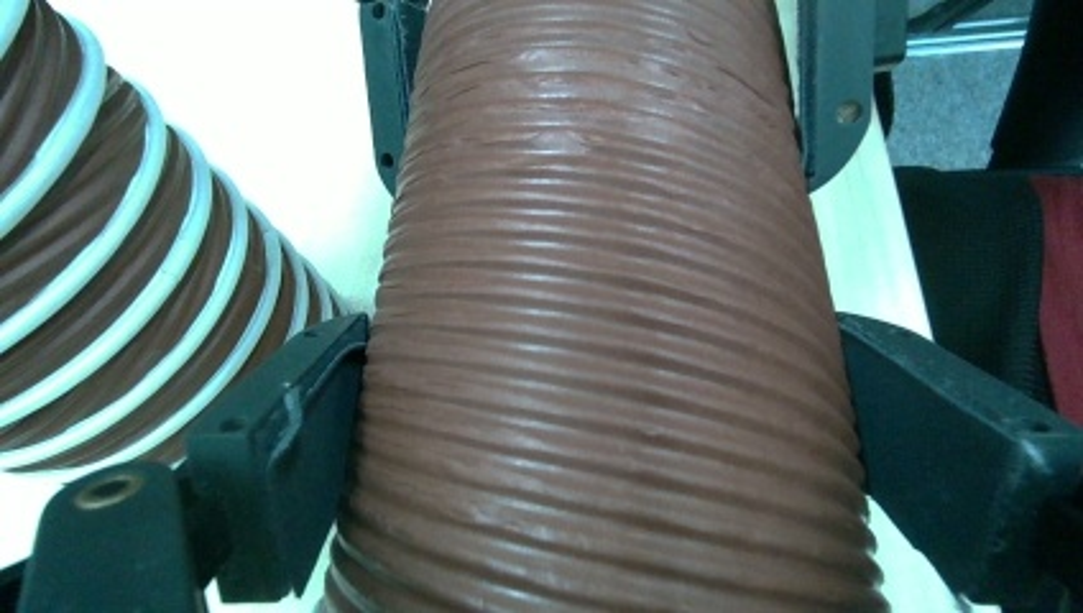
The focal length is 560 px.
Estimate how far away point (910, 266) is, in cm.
18.8
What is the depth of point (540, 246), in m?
0.064
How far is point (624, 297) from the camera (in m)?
0.060
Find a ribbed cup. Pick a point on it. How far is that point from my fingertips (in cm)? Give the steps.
Where the fingertips would meet: pixel (589, 343), depth ≈ 11.4 cm
Ribbed cup: pixel (614, 317), depth ≈ 6.0 cm
Forward = object depth − fingertip depth = 6.0 − 11.4 = -5.4 cm
Right of the fingertips ≈ -0.2 cm
Down from the fingertips ≈ -0.6 cm
Total distance = √(forward² + right² + down²) = √((-5.4)² + (-0.2)² + (-0.6)²) = 5.4 cm
